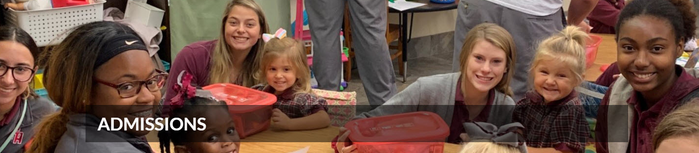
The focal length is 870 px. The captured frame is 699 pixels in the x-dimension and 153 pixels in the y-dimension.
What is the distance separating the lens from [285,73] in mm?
3149

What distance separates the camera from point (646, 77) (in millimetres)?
2280

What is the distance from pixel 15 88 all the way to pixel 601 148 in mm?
1754

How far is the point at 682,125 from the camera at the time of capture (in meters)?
1.80

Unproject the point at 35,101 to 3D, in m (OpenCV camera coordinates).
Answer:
(-1.02, 0.08, 2.83)

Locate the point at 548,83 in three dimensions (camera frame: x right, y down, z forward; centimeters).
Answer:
(65, 2, 283)

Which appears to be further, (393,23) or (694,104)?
(393,23)

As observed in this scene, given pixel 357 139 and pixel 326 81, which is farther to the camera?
pixel 326 81

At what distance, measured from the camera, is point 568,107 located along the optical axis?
2779mm

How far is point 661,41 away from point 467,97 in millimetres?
793

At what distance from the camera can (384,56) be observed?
445cm

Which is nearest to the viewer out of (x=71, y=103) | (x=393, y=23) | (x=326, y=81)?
(x=71, y=103)

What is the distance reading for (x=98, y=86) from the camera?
1.71 meters

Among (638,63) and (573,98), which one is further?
(573,98)

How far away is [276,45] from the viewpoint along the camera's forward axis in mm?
3262

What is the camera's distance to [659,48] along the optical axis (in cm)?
226

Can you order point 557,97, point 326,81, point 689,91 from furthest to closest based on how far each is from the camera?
point 326,81 > point 557,97 > point 689,91

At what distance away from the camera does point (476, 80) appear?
9.36 ft

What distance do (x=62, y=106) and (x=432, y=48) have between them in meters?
5.07

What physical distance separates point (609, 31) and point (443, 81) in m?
1.87

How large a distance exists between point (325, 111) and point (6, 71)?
1.03m

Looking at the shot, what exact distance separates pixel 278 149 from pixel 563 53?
1006mm

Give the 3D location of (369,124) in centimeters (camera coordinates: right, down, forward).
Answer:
(6, 13, 243)
